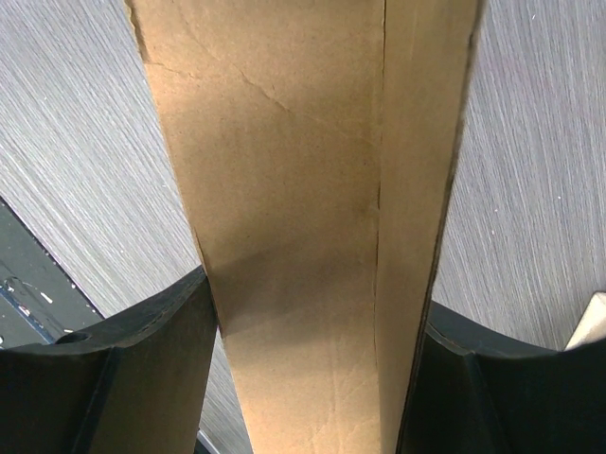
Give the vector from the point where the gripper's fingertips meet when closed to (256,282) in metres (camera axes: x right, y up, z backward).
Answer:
(-0.013, -0.001, 0.025)

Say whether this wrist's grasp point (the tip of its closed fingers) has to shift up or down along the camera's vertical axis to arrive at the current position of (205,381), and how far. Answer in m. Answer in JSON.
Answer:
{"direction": "down", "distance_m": 0.035}

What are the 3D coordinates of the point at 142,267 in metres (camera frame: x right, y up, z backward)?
(-0.148, -0.037, -0.337)

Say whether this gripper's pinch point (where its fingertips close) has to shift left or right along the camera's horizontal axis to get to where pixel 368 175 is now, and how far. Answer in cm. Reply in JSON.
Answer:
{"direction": "right", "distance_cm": 2.1}

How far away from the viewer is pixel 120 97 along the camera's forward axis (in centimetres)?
27.6

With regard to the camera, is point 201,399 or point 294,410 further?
point 294,410

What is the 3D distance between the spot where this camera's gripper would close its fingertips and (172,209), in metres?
0.201

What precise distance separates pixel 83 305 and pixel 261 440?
26.5 cm

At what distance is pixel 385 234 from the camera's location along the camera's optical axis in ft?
0.354

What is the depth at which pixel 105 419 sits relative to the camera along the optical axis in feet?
0.211

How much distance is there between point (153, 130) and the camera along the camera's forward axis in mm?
287

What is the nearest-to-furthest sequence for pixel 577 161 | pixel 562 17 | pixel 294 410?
pixel 294 410
pixel 562 17
pixel 577 161

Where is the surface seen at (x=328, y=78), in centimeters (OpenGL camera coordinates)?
(0.6, 3.7, -9.3)

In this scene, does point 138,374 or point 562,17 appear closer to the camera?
point 138,374

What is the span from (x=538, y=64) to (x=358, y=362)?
10.85 inches

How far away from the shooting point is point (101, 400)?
0.200 feet

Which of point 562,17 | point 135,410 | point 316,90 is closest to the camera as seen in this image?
point 135,410

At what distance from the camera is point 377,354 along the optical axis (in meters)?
0.138

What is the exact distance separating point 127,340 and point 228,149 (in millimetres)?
54

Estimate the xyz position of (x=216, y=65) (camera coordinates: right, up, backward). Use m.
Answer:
(-0.022, 0.040, -0.091)

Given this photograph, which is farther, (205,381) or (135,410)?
(205,381)

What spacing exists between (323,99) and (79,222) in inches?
11.70

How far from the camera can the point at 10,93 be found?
10.62 inches

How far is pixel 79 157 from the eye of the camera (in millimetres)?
292

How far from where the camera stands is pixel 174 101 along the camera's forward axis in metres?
0.095

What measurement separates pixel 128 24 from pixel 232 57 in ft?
0.725
